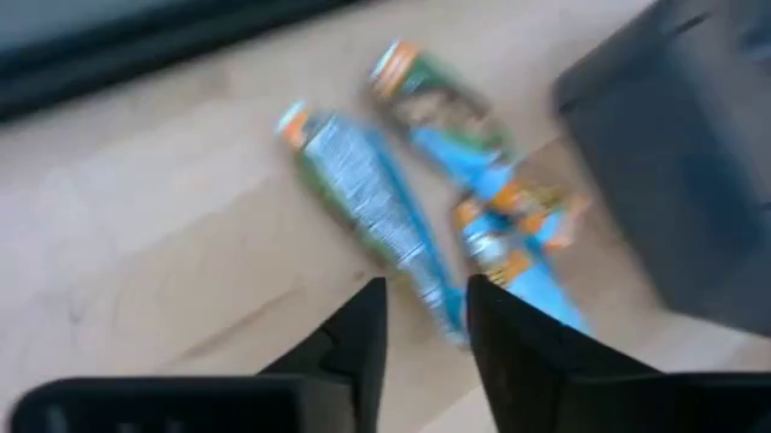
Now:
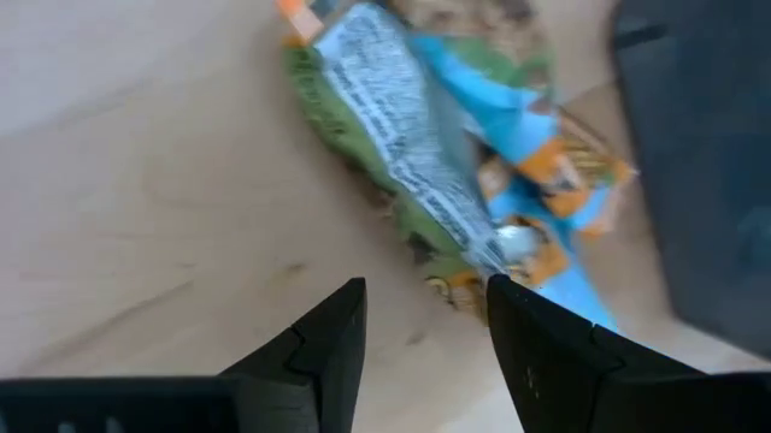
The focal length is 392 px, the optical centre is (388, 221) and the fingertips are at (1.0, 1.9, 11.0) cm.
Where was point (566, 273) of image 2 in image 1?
[532, 271]
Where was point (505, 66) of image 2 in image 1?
[472, 141]
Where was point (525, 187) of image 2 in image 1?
[500, 216]
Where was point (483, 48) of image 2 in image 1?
[456, 133]
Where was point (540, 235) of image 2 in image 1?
[510, 244]
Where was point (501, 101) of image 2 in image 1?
[472, 162]
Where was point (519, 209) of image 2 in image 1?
[498, 232]
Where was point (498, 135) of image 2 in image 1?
[471, 184]
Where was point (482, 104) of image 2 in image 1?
[458, 166]
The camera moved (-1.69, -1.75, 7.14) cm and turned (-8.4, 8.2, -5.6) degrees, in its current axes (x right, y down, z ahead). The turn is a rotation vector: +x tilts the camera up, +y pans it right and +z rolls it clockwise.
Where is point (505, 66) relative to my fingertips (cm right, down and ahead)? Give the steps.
Match in image 1: (472, 141)
Lens distortion: small
Corrected for the turn = (472, 141) rotated by (8.4, -8.2, 5.6) degrees = (427, 87)
Parallax in x = 427 - 505 = -78 px
Pixels from centre = 427 - 388 = 39 px
Depth = (focal length × move right - pixels from centre × move ahead) / parallax = (392 × (-1.69) - 39 × 7.14) / (-78) = (-662.48 - 278.46) / (-78) = -940.94 / (-78) = 12.1 cm
Right of the camera = (x - centre x) × depth / focal length = (505 - 388) × 12.1 / 392 = 3.6 cm
Down from the camera = (y - centre y) × depth / focal length = (66 - 221) × 12.1 / 392 = -4.8 cm
From the fingertips = (right, down, depth) - fingertips = (3.6, -4.8, 12.1) - (1.0, 1.9, 11.0) = (2.6, -6.7, 1.1) cm
If I closed now, would that point be between the fingertips? no
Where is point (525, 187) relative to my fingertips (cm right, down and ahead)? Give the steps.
Match in image 1: (500, 216)
Lens distortion: small
Corrected for the turn = (500, 216) rotated by (8.4, -8.2, 5.6) degrees = (445, 167)
Parallax in x = 445 - 525 = -80 px
Pixels from centre = 445 - 388 = 57 px
Depth = (focal length × move right - pixels from centre × move ahead) / parallax = (392 × (-1.69) - 57 × 7.14) / (-80) = (-662.48 - 406.98) / (-80) = -1069.46 / (-80) = 13.4 cm
Right of the camera = (x - centre x) × depth / focal length = (525 - 388) × 13.4 / 392 = 4.7 cm
Down from the camera = (y - centre y) × depth / focal length = (187 - 221) × 13.4 / 392 = -1.2 cm
From the fingertips = (right, down, depth) - fingertips = (4.7, -1.2, 13.4) - (1.0, 1.9, 11.0) = (3.7, -3.1, 2.4) cm
If I closed now, would that point be between the fingertips? no
